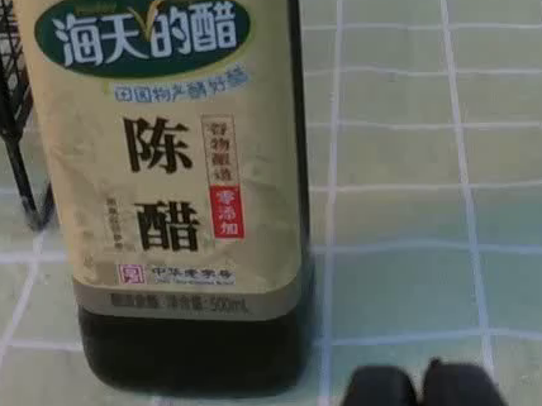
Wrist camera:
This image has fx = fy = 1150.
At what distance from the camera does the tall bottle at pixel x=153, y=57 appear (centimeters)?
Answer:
26.6 centimeters
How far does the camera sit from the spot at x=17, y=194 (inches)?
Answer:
17.0 inches
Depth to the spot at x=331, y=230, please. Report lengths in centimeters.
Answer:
40.4 centimeters
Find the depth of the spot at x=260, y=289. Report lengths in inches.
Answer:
12.2 inches
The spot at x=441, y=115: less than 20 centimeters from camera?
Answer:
Nope
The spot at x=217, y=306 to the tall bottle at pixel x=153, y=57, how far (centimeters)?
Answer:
7.9 centimeters
